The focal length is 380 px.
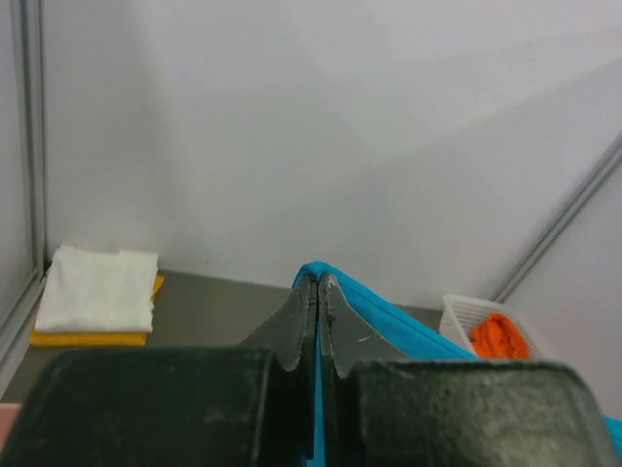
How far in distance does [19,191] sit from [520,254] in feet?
3.907

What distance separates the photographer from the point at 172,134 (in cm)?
71.2

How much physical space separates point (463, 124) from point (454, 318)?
0.484 meters

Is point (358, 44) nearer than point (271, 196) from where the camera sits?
Yes

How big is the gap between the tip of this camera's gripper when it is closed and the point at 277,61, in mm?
615

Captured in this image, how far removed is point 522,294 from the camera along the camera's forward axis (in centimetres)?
109.2

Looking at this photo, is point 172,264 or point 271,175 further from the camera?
point 172,264

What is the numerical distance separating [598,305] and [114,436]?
3.642ft

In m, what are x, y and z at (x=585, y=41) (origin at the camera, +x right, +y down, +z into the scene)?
(0.530, -0.378, 0.738)

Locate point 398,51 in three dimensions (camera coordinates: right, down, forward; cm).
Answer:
(15.2, -33.5, 69.1)

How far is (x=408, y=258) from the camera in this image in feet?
3.315

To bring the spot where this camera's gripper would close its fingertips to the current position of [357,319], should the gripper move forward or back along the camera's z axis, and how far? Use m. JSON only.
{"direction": "back", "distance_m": 0.052}

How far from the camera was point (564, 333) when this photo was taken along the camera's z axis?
0.954 meters

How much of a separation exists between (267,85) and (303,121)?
0.096 metres

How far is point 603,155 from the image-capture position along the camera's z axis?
0.916m

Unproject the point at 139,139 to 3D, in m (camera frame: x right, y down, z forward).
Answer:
(-0.330, -0.177, 0.706)

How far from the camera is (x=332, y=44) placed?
666 millimetres

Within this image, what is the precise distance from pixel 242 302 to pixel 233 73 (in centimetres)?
49.8

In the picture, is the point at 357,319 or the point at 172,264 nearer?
the point at 357,319

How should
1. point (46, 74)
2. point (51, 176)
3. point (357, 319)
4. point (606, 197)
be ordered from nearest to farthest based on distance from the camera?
point (357, 319) → point (46, 74) → point (51, 176) → point (606, 197)

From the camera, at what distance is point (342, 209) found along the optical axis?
88.0cm

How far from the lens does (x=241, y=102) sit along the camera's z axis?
69.9 centimetres

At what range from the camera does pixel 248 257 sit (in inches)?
36.01

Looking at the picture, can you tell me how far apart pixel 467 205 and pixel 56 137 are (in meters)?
0.890

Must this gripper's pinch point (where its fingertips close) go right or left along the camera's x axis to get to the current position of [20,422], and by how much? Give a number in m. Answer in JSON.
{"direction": "left", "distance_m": 0.025}

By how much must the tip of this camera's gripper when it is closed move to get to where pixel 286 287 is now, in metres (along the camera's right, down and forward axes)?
(-0.077, 0.117, 0.826)

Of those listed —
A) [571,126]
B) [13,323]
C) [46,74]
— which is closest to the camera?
[46,74]
